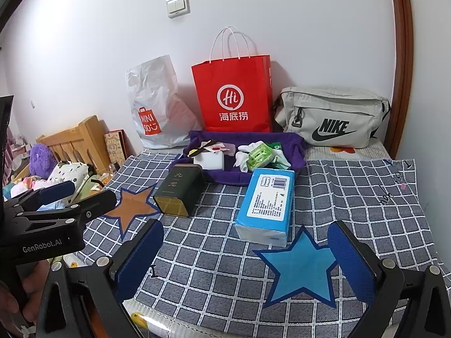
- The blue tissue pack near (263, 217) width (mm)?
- 89 mm.
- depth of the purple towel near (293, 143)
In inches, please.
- 21.0 in.
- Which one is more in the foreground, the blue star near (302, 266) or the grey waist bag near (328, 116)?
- The blue star.
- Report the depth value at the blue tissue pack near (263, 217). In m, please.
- 0.321 m.
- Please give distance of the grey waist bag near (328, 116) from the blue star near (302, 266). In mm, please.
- 423 mm.
